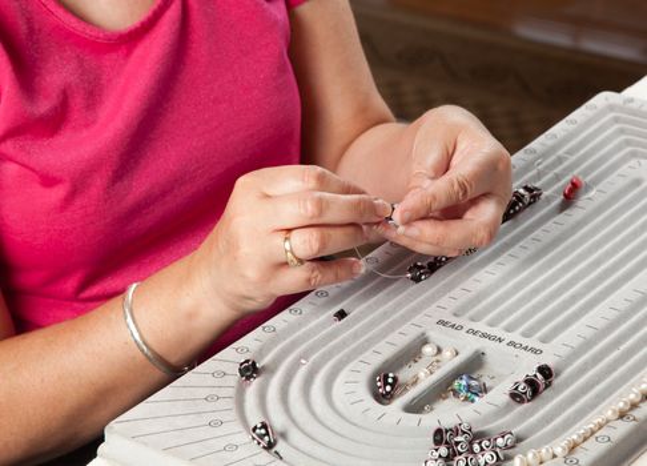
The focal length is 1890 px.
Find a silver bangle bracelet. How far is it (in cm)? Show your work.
Location: (143, 344)
Edge pixels: (124, 296), (172, 376)
Apparent size = sqrt((172 - 124)^2 + (376 - 296)^2) = 93 px
Actual size: about 6.2 cm
Depth = focal length * actual size / apparent size = 1890 * 6.2 / 93 = 126.0 cm
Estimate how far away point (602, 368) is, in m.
1.123
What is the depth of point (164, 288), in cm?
124.7
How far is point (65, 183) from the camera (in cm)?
130.2
